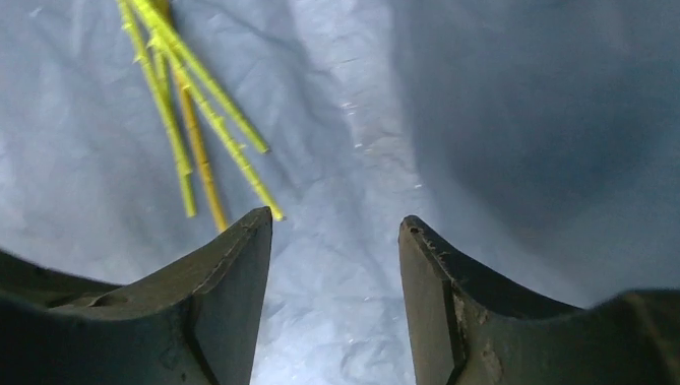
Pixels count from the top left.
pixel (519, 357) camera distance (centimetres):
5.4
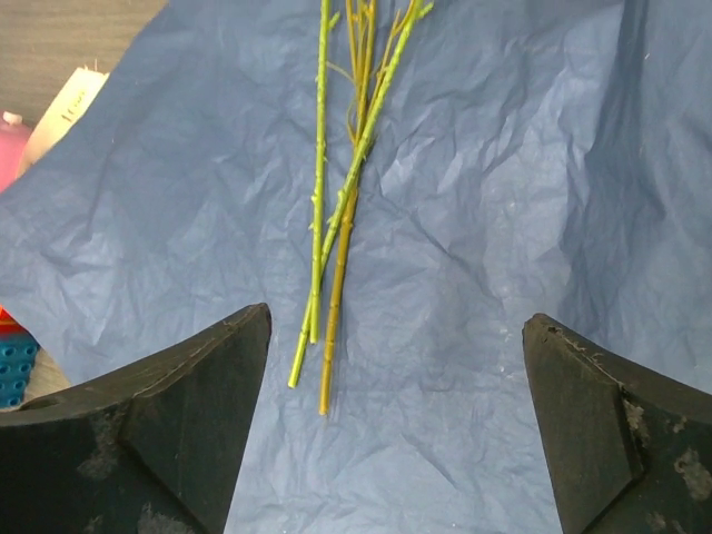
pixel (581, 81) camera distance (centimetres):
22.3
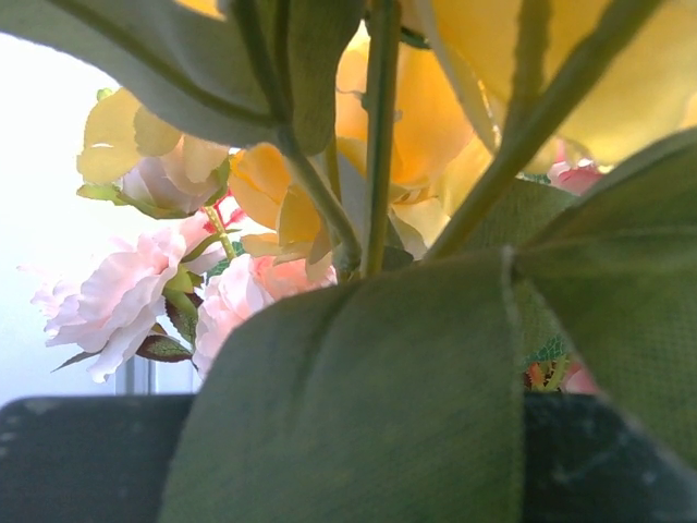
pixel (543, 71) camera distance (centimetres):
7.4
